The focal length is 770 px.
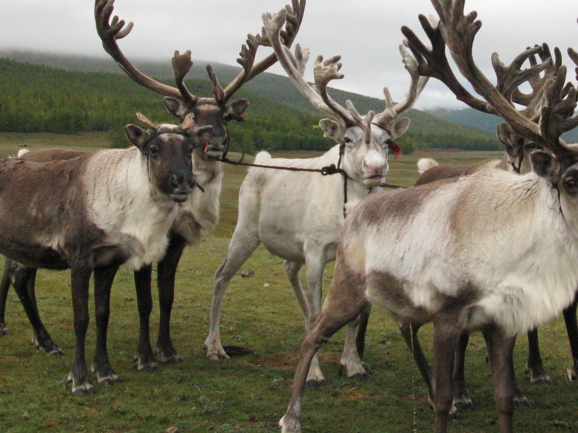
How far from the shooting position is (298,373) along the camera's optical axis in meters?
7.03

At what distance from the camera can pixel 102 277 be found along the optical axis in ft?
29.1

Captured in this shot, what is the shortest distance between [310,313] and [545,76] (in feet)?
12.8

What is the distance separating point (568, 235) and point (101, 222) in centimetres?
502

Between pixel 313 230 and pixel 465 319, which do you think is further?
pixel 313 230

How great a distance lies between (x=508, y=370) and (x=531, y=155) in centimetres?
169

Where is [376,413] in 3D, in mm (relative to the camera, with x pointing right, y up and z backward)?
(876, -1918, -7705)

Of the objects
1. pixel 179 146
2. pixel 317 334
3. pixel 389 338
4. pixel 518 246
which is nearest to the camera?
pixel 518 246

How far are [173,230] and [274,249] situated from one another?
4.58ft

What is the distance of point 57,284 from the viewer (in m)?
14.6

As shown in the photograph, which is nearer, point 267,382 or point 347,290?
point 347,290

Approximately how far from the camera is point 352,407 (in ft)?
26.0

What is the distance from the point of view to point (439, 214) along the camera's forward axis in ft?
20.6

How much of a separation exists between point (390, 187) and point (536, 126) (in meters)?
2.62

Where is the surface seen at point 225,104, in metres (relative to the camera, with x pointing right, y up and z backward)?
(-0.79, 1.45, -10.06)

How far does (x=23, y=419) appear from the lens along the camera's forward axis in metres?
7.65

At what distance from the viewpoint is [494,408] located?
7.81 metres

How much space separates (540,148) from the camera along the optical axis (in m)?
5.69

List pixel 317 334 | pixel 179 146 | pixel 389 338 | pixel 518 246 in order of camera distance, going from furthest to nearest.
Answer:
pixel 389 338
pixel 179 146
pixel 317 334
pixel 518 246

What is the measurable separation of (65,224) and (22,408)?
1941 mm

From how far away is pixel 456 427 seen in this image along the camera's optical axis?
287 inches

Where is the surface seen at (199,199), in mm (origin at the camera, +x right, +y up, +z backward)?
(-1027, 218, -9480)

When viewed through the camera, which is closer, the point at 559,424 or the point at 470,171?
the point at 559,424
